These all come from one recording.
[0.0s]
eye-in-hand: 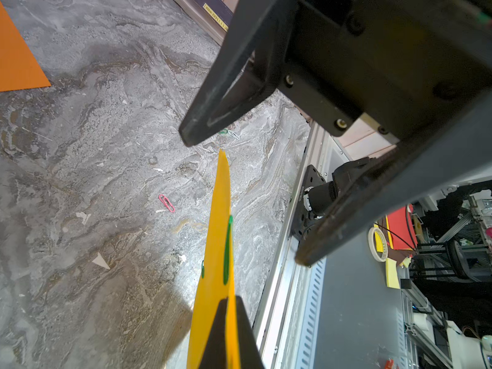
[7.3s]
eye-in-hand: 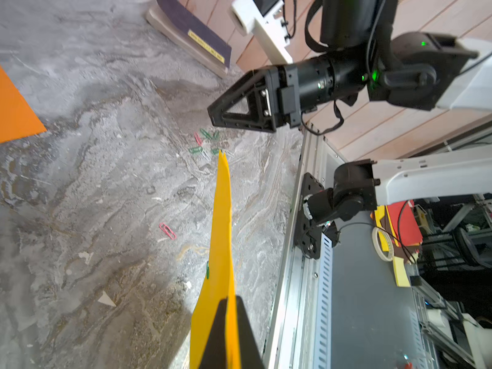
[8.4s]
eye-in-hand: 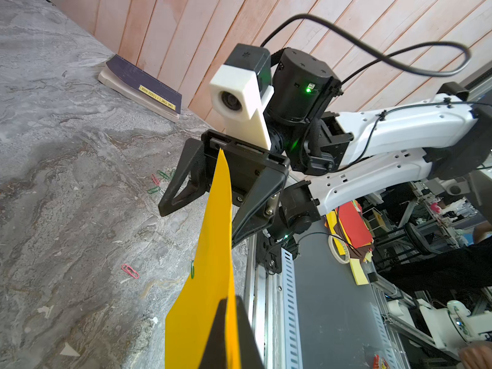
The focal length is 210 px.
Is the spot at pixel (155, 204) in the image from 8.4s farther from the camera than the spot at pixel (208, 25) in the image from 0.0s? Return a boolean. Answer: False
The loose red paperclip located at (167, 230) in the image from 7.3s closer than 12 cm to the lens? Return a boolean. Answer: False
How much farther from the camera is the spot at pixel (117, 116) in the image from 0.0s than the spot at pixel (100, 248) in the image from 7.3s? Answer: 4.2 cm.
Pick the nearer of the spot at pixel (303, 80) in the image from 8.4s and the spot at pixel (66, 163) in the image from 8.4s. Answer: The spot at pixel (303, 80) in the image from 8.4s.
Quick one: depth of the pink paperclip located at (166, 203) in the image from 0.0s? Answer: 27.0 cm.
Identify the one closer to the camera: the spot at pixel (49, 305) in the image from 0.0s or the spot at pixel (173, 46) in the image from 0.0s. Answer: The spot at pixel (49, 305) in the image from 0.0s.
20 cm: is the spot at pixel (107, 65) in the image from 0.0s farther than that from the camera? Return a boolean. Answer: True
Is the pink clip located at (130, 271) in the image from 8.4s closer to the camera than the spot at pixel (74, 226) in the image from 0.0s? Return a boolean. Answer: False
